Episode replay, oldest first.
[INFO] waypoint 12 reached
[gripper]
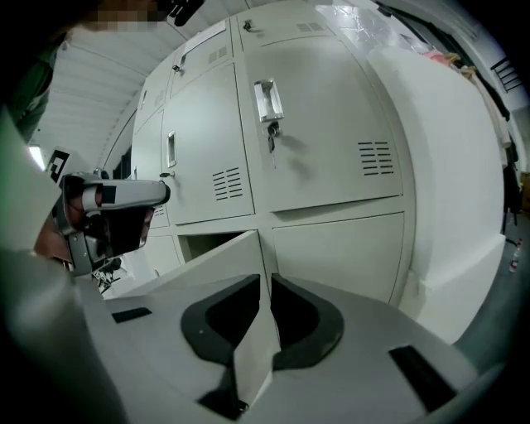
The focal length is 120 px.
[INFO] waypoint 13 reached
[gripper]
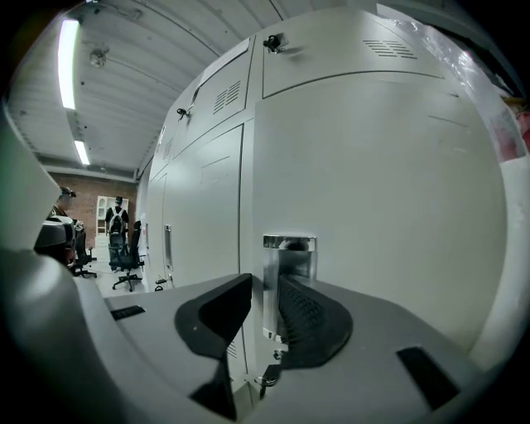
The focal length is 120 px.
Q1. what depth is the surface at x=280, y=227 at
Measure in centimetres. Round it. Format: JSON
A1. {"value_cm": 12}

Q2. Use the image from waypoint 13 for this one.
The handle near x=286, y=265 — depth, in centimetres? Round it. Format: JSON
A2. {"value_cm": 11}

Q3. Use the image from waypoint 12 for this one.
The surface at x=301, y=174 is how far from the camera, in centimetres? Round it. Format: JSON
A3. {"value_cm": 20}

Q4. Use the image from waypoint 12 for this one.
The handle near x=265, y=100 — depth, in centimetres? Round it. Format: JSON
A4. {"value_cm": 19}

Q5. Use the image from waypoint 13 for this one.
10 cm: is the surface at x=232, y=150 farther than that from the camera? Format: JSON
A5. {"value": true}

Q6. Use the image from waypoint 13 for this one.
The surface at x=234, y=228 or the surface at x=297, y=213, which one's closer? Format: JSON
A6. {"value": "surface at x=297, y=213"}

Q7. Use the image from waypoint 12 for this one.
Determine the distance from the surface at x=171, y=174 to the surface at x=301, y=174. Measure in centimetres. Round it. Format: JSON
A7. {"value_cm": 34}

